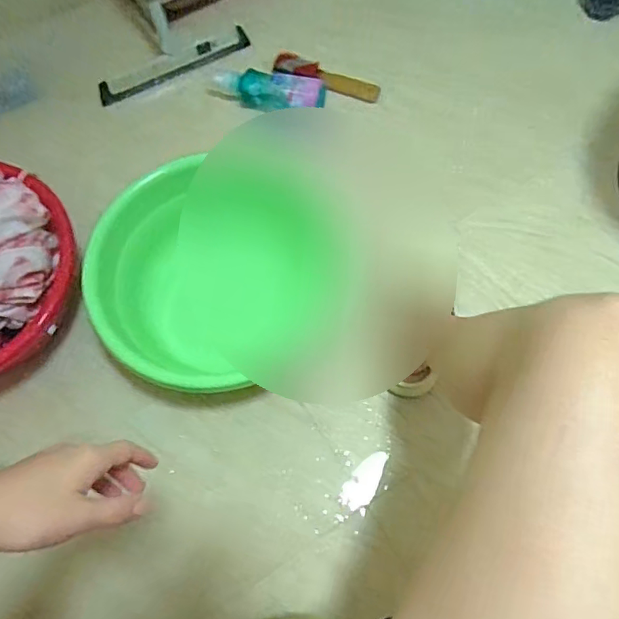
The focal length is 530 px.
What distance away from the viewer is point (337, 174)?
1050mm

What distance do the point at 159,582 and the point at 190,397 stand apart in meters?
0.26

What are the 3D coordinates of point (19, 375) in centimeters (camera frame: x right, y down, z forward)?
(-44.6, 10.2, 82.2)

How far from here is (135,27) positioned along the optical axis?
1036 mm

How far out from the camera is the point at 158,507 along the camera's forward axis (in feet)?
2.59

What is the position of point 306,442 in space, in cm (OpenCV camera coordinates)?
(-0.5, 20.5, 82.2)

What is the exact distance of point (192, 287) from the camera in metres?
0.93

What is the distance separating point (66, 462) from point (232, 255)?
66.2 cm

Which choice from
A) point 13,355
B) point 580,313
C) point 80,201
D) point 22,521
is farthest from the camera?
point 80,201

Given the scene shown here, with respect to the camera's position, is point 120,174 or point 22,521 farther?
point 120,174

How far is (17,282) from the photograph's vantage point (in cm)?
72.6

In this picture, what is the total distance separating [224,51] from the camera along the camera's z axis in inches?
40.15

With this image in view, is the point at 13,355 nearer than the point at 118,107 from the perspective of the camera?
Yes

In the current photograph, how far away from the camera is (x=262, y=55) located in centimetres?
104.9

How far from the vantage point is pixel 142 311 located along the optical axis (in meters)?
0.85

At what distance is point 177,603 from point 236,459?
211mm

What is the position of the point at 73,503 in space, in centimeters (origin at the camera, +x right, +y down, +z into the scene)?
(-14.9, 12.2, 33.7)

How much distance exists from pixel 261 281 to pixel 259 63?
43.1 centimetres

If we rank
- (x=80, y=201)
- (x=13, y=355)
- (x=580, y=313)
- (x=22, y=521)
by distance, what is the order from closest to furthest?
(x=22, y=521), (x=580, y=313), (x=13, y=355), (x=80, y=201)

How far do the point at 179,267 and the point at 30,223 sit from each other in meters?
0.25

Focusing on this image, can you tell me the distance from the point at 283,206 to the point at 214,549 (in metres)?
0.60

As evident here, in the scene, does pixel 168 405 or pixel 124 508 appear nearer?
pixel 124 508

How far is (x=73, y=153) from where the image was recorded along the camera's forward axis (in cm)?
95.3
